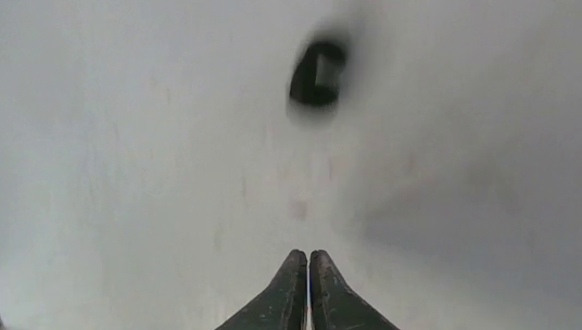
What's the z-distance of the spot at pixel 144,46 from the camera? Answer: about 7.9 inches
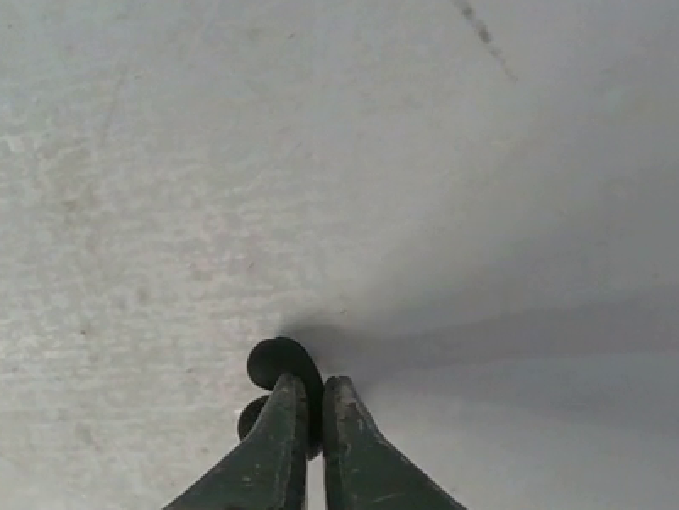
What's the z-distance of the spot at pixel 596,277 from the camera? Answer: about 5.3 inches
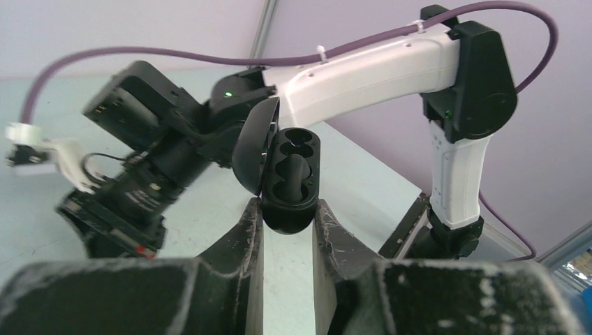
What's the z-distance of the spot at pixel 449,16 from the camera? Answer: about 11.3 inches
